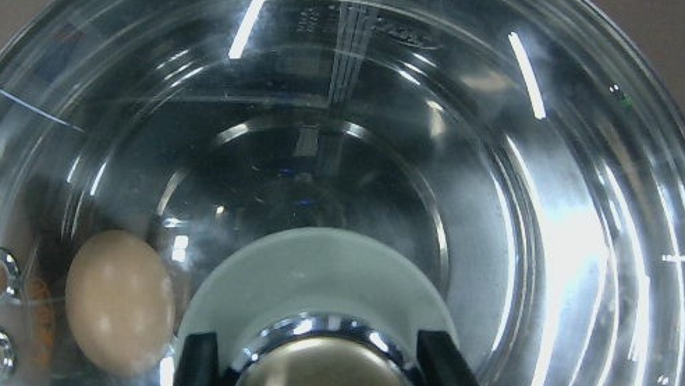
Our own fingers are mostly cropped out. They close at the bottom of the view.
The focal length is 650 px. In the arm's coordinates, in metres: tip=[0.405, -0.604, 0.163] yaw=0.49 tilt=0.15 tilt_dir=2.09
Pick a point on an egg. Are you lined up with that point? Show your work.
Egg: at (120, 298)
Where the gripper would land: (315, 368)
Offset right in the image ≈ -0.063 m
Offset up in the image ≈ 0.005 m
Image right, in the arm's axes = (cos(yaw), sin(yaw)) = (cos(0.49), sin(0.49)) = (0.882, 0.471)
Image up, in the arm's axes = (-sin(yaw), cos(yaw)) = (-0.471, 0.882)
Move = offset right × image right + offset up × image up = -0.063 × (0.882, 0.471) + 0.005 × (-0.471, 0.882) = (-0.058, -0.025) m
Target = tip + move = (0.405, -0.604) + (-0.058, -0.025) = (0.347, -0.629) m
Length of the move = √((-0.058)² + (-0.025)²) = 0.063 m
Lined up (within 0.02 m)? 0.063 ≥ 0.02, so no
